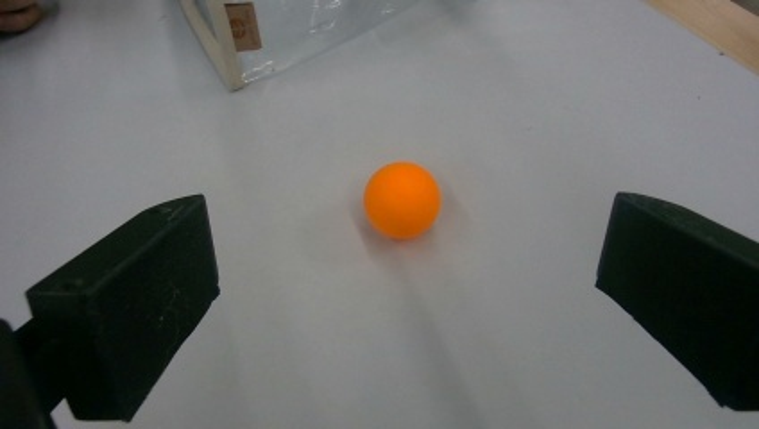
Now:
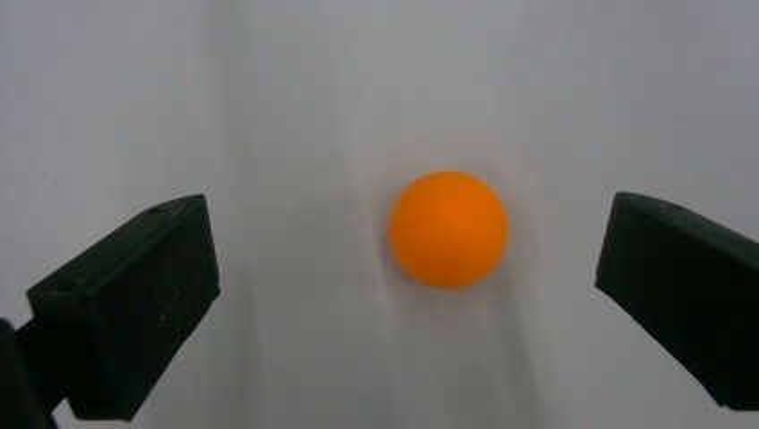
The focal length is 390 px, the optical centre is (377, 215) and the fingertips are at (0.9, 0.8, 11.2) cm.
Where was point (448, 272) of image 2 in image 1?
[406, 222]
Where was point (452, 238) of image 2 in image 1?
[405, 196]
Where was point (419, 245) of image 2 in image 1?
[385, 207]
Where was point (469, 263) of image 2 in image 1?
[419, 214]
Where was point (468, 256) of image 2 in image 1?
[416, 208]
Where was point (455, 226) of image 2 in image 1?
[405, 188]
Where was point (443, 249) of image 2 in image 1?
[400, 205]
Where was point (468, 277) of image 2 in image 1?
[418, 226]
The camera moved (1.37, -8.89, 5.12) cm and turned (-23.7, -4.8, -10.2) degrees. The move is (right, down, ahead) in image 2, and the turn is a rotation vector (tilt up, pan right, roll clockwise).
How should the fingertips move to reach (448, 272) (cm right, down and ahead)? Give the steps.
In image 1: (406, 222)
Lens distortion: small
Without the rotation = (406, 222) rotated by (23.7, 4.8, 10.2) degrees = (457, 61)
Disparity in y = 61 - 272 = -211 px
Pixels from centre = 61 - 215 = -154 px
Depth = (focal length * move down - pixels from centre * move ahead) / disparity = (390 * (-8.89) - (-154) * 5.12) / (-211) = (-3467.1 - (-788.48)) / (-211) = -2678.62 / (-211) = 12.7 cm
Right of the camera = (x - centre x) * depth / focal length = (448 - 377) * 12.7 / 390 = 2.3 cm
Down from the camera = (y - centre y) * depth / focal length = (272 - 215) * 12.7 / 390 = 1.9 cm
Offset = (right, down, depth) - fingertips = (2.3, 1.9, 12.7) - (0.9, 0.8, 11.2) = (1.4, 1.1, 1.5) cm
If I closed now, would that point be between the fingertips? maybe
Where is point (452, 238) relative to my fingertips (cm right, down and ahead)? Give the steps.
In image 1: (405, 196)
Lens distortion: small
Without the rotation = (405, 196) rotated by (23.7, 4.8, 10.2) degrees = (463, 30)
Disparity in y = 30 - 238 = -208 px
Pixels from centre = 30 - 215 = -185 px
Depth = (focal length * move down - pixels from centre * move ahead) / disparity = (390 * (-8.89) - (-185) * 5.12) / (-208) = (-3467.1 - (-947.2)) / (-208) = -2519.9 / (-208) = 12.1 cm
Right of the camera = (x - centre x) * depth / focal length = (452 - 377) * 12.1 / 390 = 2.3 cm
Down from the camera = (y - centre y) * depth / focal length = (238 - 215) * 12.1 / 390 = 0.7 cm
Offset = (right, down, depth) - fingertips = (2.3, 0.7, 12.1) - (0.9, 0.8, 11.2) = (1.4, -0.1, 0.9) cm
If I closed now, would that point be between the fingertips? maybe
